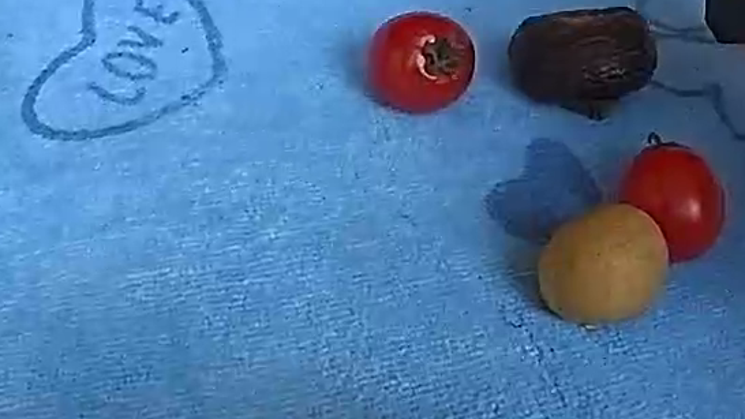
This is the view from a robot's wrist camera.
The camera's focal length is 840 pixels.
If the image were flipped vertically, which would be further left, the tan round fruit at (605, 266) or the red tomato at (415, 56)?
the red tomato
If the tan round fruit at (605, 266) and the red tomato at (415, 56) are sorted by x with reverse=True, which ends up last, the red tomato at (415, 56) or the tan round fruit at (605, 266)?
the red tomato
